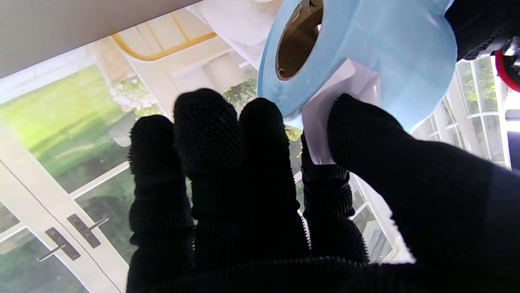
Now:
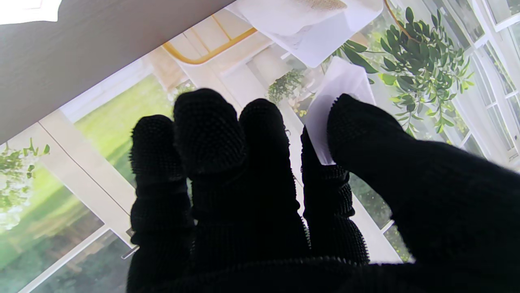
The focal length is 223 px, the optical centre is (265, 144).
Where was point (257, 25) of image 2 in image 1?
[218, 30]
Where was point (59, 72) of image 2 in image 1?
out of view
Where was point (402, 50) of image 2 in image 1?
hidden
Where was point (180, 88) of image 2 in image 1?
[126, 84]
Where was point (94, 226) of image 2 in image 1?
[6, 223]
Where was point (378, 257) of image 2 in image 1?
hidden
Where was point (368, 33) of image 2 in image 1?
hidden
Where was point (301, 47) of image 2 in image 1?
[260, 59]
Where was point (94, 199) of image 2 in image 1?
[10, 194]
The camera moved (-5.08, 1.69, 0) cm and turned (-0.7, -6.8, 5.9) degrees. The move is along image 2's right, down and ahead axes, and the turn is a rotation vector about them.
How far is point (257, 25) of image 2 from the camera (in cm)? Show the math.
In image 1: (218, 30)
Lens distortion: small
Corrected for the turn = (218, 30) rotated by (0.7, 6.8, -5.9) degrees = (233, 33)
Shift in x = 233 - 257 = -24 px
Pixels from centre = 233 - 265 = -32 px
Depth = (focal length * move right - pixels from centre * move ahead) / shift = (223 * (-5.08) - (-32) * 0) / (-24) = (-1132.84 - 0) / (-24) = -1132.84 / (-24) = 47.2 cm
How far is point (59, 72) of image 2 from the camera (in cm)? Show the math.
In image 1: out of view, so can't triangulate
Depth by eye: about 29.4 cm
